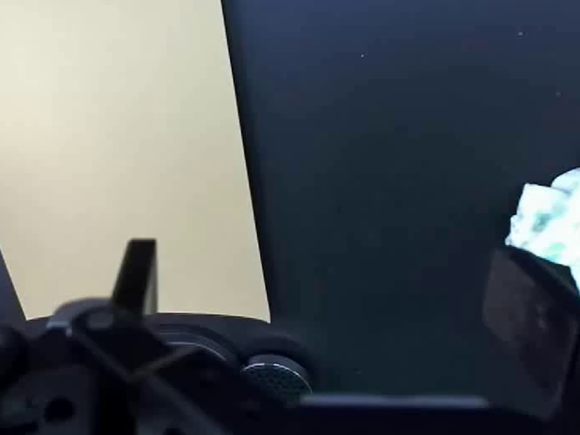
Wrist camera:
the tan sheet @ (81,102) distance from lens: 57.7 cm
